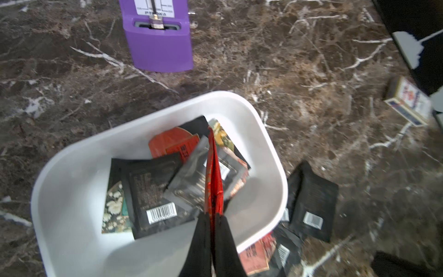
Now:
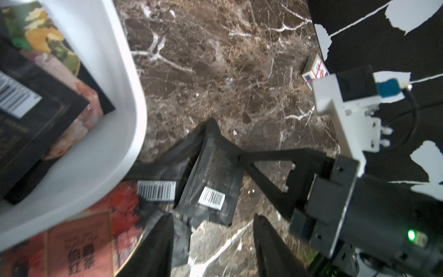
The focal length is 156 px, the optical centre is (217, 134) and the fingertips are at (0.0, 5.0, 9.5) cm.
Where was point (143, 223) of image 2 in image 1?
[274, 234]
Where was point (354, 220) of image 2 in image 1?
out of view
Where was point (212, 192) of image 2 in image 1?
[313, 216]
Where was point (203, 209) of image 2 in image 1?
[308, 228]
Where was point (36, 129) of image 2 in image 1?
[227, 185]
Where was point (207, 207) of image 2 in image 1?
[310, 226]
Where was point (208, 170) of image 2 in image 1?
[308, 200]
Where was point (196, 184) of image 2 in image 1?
[301, 210]
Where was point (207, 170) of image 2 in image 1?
[307, 200]
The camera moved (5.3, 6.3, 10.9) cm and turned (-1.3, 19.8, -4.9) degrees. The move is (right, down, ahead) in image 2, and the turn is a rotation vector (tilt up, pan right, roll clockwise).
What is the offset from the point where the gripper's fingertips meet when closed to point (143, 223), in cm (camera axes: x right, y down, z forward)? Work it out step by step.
Same point in image 1: (274, 234)
Lens distortion: small
Without the rotation = (274, 234) rotated by (1.3, -19.8, 4.9) degrees = (210, 226)
Parallax in x = 210 − 143 = 67 px
Pixels from centre = 210 − 217 = -7 px
Depth = (focal length × move right − pixels from centre × move ahead) / parallax = (156 × 5.3 − (-7) × 10.9) / 67 = (826.8 − (-76.3)) / 67 = 903.1 / 67 = 13.5 cm
Right of the camera ≈ -6.4 cm
Down from the camera ≈ 7.2 cm
From the fingertips = (right, down, depth) − fingertips = (-6.4, 7.2, 13.5) − (0.0, 5.0, 9.5) = (-6.4, 2.2, 4.0) cm
Between the fingers? no
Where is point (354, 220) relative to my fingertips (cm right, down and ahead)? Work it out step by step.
Same point in image 1: out of view, so can't triangulate
Estimated depth ≈ 10.3 cm
Right of the camera ≈ 9.1 cm
Down from the camera ≈ 5.4 cm
From the fingertips = (right, down, depth) − fingertips = (9.1, 5.4, 10.3) − (0.0, 5.0, 9.5) = (9.1, 0.4, 0.8) cm
Between the fingers? no
